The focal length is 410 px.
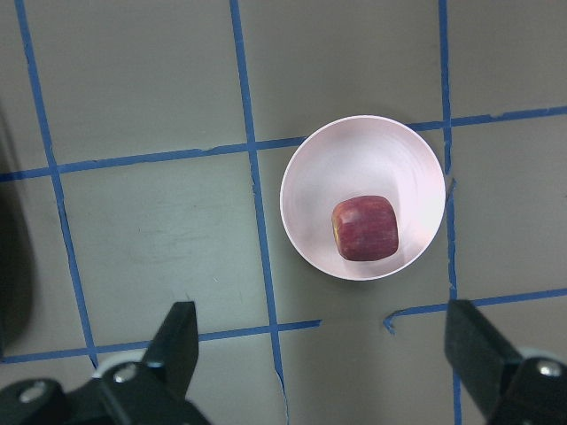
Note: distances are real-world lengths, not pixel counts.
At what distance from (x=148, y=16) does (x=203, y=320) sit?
371mm

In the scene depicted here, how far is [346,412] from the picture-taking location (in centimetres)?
56.8

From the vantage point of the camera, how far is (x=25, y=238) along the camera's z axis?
50.5cm

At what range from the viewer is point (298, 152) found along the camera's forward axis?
47.4cm

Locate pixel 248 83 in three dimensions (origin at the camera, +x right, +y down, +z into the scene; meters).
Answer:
(-0.049, -0.149, 0.485)

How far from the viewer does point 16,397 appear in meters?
0.090

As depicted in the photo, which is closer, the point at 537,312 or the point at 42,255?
the point at 42,255

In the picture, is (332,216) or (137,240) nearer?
(332,216)

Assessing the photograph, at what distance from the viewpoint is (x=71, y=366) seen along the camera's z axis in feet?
1.767

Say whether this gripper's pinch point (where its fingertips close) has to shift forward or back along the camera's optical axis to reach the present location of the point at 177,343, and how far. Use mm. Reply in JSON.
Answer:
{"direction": "back", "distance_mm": 37}

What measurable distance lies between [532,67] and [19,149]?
0.616 m

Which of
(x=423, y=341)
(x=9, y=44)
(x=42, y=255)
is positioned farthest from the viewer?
(x=423, y=341)

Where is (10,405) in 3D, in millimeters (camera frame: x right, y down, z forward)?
(-60, 42, 88)

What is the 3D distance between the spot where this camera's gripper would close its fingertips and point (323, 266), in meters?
0.345

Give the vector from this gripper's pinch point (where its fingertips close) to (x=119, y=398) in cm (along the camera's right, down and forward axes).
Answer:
(-4.8, 0.2, -7.0)

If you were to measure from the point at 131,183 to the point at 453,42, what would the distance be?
417mm

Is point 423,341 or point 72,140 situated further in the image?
point 423,341

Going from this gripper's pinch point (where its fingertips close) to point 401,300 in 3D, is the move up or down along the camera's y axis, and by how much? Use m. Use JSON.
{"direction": "down", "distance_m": 0.079}

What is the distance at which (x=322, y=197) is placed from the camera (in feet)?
1.667

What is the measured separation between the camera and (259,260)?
20.61 inches

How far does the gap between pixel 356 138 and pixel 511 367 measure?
1.341 ft

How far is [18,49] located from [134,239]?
0.251 metres

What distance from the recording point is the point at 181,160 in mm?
497

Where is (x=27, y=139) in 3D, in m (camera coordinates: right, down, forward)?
(-0.309, -0.084, 0.485)

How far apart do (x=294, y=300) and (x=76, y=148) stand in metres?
0.324

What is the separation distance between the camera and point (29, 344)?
530 millimetres

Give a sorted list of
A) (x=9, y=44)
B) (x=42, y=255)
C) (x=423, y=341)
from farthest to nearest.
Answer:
(x=423, y=341)
(x=42, y=255)
(x=9, y=44)
